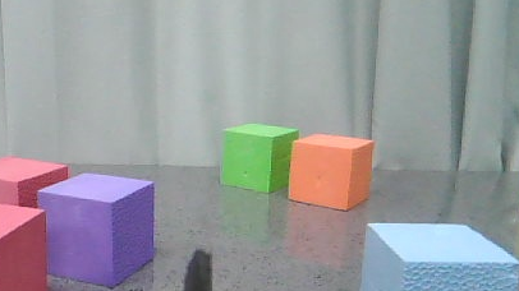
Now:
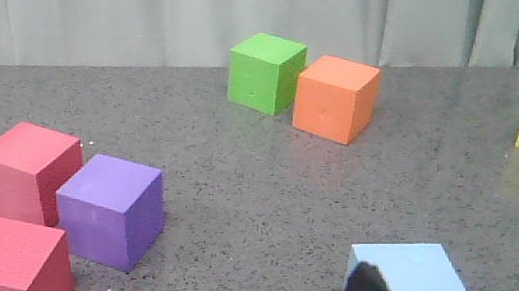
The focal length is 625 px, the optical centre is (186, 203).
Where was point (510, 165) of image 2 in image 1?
out of view
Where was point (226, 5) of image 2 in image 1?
[219, 105]
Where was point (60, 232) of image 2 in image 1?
[39, 210]
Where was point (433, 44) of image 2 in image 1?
[421, 146]
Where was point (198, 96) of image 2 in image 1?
[191, 181]
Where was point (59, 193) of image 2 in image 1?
[41, 192]
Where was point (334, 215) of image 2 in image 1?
[341, 253]
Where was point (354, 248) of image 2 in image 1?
[371, 227]
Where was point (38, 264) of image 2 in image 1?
[11, 227]
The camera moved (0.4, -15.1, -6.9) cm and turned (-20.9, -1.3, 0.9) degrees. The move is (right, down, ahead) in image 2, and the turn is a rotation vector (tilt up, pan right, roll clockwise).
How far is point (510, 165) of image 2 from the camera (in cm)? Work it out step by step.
Same point in image 1: out of view, so can't triangulate
Depth by eye ≈ 59.8 cm
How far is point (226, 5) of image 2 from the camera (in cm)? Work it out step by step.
Same point in image 1: (219, 105)
Lens distortion: small
Without the rotation = (219, 105) rotated by (20.9, 1.3, -0.9) degrees = (235, -156)
Shift in y = -156 − 5 = -161 px
Pixels from centre = -156 − 203 = -359 px
Depth = (focal length × move down − pixels from centre × move ahead) / shift = (625 × (-15.1) − (-359) × (-6.9)) / (-161) = (-9437.5 − 2477.1) / (-161) = -11914.6 / (-161) = 74.0 cm
